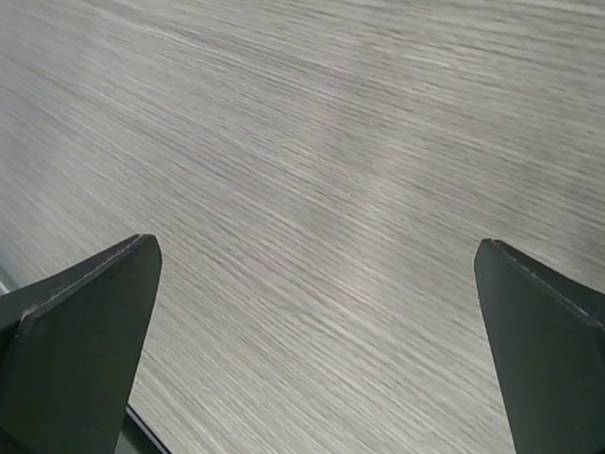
Q1. what is distance of the point at (143, 76) to the camera
A1. Around 339 millimeters

Q2. If I drew a straight line from the point at (327, 336) to the point at (43, 79), how long would it be?
A2. Around 318 millimeters

Q3. How far into the scene is the point at (113, 339), counting from the camera?
A3. Around 123 millimeters

Q4. What's the camera depth reading for the point at (31, 451)?
A4. Around 92 millimeters

Q5. Please determine how far apart the point at (294, 346) and the point at (93, 50) are.
A5. Around 252 millimeters

Q6. How far back from the lens is the point at (43, 79)?
A6. Around 425 millimeters

Q7. Find the depth of the point at (93, 50).
A7. Around 377 millimeters

